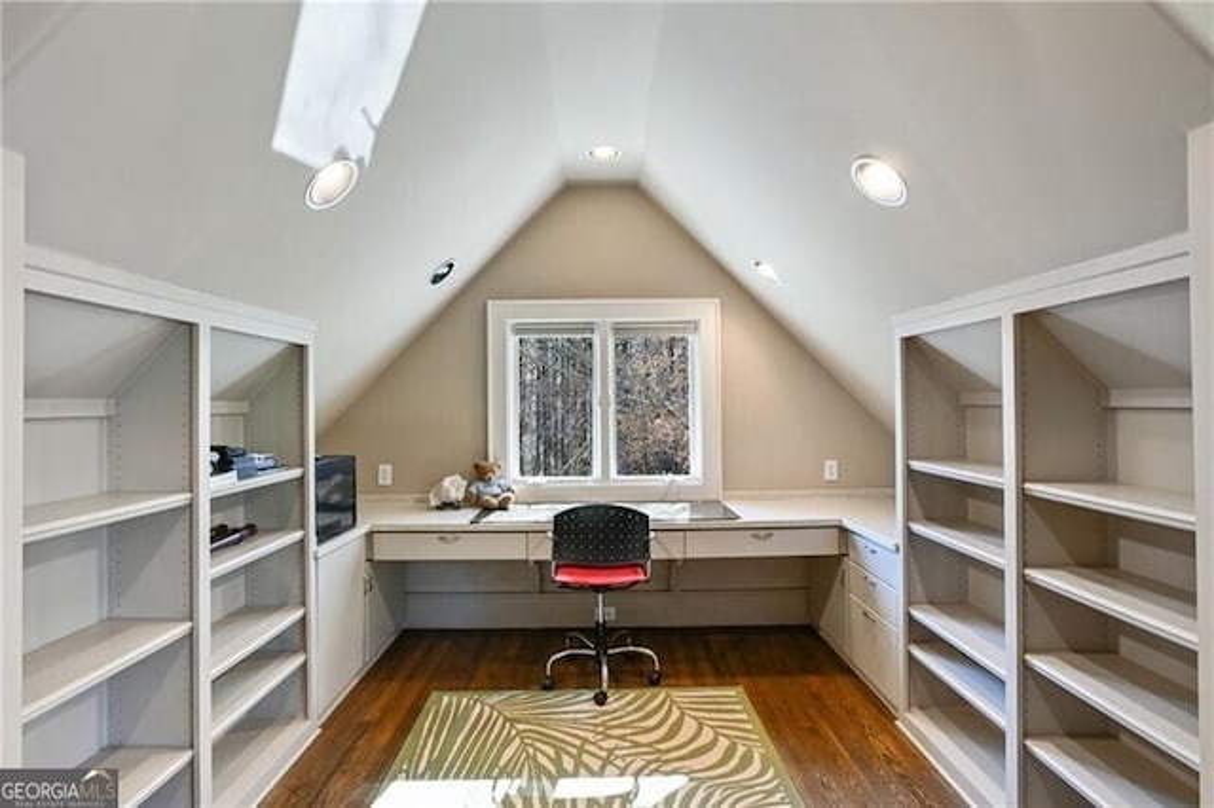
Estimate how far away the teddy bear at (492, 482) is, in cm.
363.3
